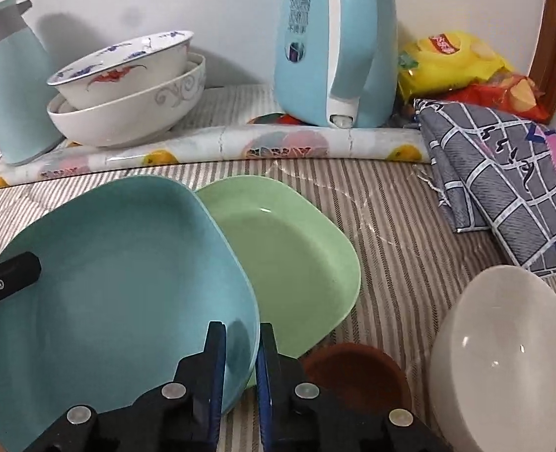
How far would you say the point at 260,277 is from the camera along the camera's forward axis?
0.211 metres

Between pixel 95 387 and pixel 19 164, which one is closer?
pixel 95 387

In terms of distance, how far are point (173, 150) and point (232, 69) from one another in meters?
0.204

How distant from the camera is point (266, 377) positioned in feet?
0.271

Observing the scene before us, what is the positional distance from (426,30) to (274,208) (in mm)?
387

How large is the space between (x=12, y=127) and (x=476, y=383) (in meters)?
0.553

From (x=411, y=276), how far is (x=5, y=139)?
49.7cm

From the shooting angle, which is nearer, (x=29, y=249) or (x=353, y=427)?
(x=353, y=427)

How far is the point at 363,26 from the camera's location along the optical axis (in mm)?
190

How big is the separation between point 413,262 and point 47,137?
0.453 meters

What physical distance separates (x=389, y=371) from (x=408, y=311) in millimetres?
62

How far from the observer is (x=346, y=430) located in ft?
0.195

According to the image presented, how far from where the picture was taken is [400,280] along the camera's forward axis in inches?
8.37

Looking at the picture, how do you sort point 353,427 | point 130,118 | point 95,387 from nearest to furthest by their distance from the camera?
point 353,427 < point 95,387 < point 130,118

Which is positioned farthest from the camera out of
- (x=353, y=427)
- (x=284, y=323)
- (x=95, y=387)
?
(x=284, y=323)

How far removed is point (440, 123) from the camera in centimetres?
24.3

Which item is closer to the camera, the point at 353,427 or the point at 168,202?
the point at 353,427

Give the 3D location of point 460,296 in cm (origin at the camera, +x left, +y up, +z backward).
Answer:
(-10.0, -3.5, -14.2)

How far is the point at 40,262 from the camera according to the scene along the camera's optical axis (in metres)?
0.141

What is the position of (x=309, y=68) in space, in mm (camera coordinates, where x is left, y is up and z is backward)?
(-35, 158, -276)

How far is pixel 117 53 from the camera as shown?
0.333 meters

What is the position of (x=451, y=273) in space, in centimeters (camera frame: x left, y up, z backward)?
(-14.2, -3.5, -21.7)

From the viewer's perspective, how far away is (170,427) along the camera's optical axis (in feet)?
0.197
